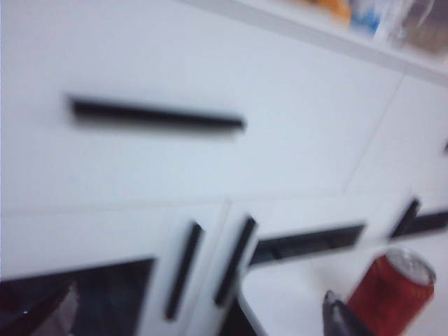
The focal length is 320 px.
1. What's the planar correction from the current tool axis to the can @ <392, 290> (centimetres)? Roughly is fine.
Move the gripper 17 centimetres to the right and 18 centimetres down.
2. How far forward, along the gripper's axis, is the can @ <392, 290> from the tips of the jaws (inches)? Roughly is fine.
6 inches ahead.
